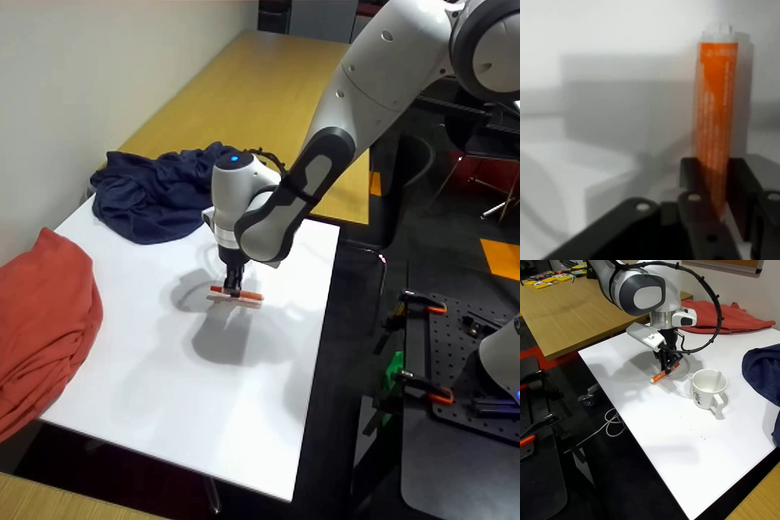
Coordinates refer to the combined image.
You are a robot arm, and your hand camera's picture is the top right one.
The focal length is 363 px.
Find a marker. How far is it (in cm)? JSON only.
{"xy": [716, 97], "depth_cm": 15.8}
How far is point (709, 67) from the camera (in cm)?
15.6
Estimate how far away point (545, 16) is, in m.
0.17
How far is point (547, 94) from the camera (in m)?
0.18
